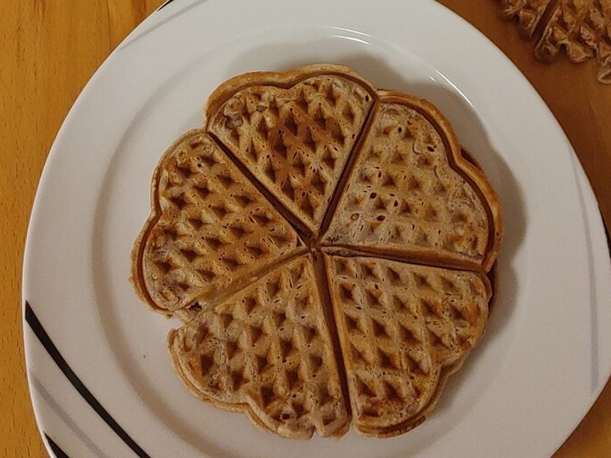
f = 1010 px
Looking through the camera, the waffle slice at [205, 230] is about 45 centimetres away.
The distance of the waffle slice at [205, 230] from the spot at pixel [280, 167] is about 4 centimetres.
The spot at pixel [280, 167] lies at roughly 46 centimetres from the camera.
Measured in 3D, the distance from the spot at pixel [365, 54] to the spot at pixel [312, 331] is 14 centimetres.
